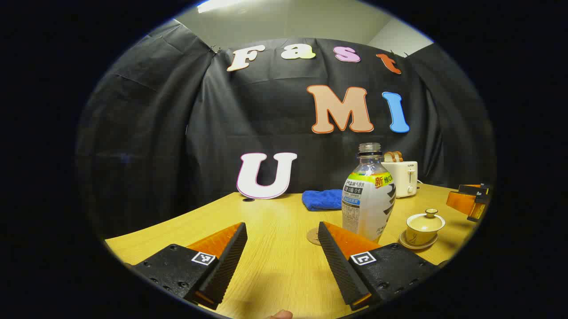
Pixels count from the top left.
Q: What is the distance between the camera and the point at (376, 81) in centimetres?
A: 63 centimeters
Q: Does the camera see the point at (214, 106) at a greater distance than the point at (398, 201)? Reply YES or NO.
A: YES
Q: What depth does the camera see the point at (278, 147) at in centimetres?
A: 71 centimeters
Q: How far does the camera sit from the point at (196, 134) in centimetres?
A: 68 centimeters
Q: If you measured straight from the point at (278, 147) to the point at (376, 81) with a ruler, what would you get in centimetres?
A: 82 centimeters
